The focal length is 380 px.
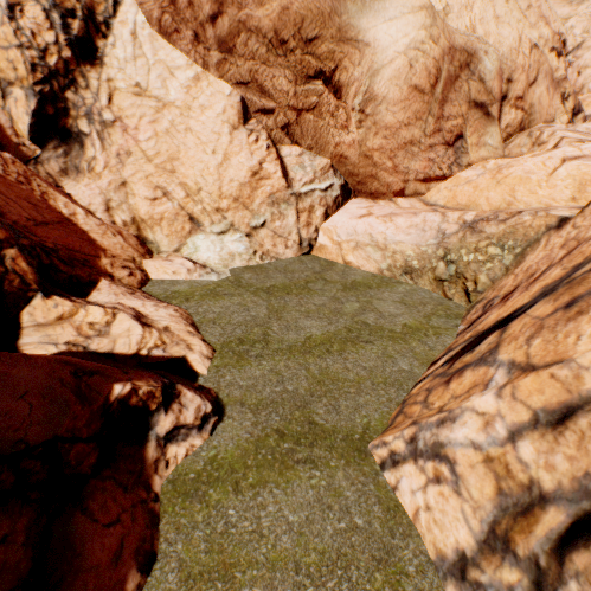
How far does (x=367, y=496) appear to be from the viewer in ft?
19.5

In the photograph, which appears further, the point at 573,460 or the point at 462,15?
the point at 462,15

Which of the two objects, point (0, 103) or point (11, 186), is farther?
point (0, 103)

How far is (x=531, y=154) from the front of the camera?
15538 millimetres

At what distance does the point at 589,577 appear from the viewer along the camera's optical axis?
336 centimetres

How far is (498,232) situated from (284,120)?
30.3 ft

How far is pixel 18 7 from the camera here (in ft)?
41.4

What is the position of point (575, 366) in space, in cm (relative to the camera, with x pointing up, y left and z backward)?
(-88, -347, -458)

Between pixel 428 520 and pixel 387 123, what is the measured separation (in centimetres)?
1407

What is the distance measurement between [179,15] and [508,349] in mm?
15590

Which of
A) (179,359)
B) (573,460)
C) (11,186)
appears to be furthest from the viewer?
(11,186)

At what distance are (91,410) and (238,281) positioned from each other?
23.2 feet

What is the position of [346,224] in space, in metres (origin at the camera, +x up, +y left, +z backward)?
(2.80, -2.03, -15.01)

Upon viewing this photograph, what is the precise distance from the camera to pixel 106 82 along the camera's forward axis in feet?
46.3

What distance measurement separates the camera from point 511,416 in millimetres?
4988

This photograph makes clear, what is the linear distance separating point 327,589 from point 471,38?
1943 cm

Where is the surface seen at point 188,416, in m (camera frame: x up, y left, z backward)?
(-2.11, 1.85, -6.60)

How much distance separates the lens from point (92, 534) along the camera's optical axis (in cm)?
472

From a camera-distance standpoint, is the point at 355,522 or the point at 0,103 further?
the point at 0,103

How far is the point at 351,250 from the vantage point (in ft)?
47.3

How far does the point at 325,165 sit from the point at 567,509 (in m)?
14.3

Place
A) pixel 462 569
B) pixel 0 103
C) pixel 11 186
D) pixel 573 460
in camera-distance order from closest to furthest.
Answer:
pixel 573 460 < pixel 462 569 < pixel 11 186 < pixel 0 103

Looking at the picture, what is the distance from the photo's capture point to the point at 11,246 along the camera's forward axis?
27.5ft
